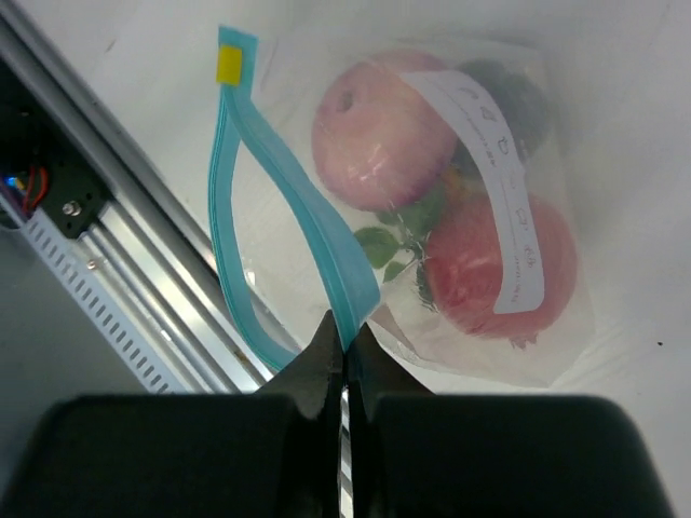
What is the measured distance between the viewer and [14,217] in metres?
0.422

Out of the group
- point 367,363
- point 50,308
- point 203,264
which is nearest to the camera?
point 367,363

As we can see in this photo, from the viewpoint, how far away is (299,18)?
29.4 centimetres

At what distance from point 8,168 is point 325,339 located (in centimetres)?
40.8

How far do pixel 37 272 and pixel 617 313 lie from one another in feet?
1.694

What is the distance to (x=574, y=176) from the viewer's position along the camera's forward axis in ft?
0.857

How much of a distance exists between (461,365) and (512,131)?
0.159m

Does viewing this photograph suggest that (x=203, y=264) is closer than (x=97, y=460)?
No

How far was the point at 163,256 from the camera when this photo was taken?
375 millimetres

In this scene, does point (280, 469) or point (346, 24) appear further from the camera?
point (346, 24)

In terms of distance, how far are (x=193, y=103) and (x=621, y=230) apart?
31.9cm

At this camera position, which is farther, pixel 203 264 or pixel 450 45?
pixel 203 264

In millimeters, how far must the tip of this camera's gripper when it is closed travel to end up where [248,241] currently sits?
213

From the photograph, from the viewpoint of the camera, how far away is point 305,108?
305 millimetres

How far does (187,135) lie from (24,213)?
0.704ft

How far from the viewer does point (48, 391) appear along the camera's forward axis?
18.08 inches

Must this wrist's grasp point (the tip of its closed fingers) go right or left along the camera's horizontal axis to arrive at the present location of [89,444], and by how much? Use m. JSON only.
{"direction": "left", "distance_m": 0.018}

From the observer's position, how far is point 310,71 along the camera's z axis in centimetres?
29.9

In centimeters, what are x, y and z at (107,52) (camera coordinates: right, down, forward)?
(-20.2, -17.6, 34.8)

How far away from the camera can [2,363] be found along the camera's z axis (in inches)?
18.67

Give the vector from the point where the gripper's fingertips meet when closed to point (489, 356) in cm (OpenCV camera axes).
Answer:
(9.5, 4.3, 13.2)

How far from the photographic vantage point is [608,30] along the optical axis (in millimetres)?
241

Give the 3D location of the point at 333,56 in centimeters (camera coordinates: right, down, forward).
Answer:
(-1.2, -14.4, 29.2)

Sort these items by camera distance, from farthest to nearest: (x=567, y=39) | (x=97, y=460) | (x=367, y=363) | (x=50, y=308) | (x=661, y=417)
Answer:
(x=50, y=308)
(x=661, y=417)
(x=567, y=39)
(x=367, y=363)
(x=97, y=460)

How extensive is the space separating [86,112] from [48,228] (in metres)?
0.123

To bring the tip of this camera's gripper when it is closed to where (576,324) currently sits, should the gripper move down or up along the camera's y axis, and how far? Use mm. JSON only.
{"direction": "down", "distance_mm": 21}

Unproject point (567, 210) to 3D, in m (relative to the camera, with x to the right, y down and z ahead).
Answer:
(0.138, -0.033, 0.266)
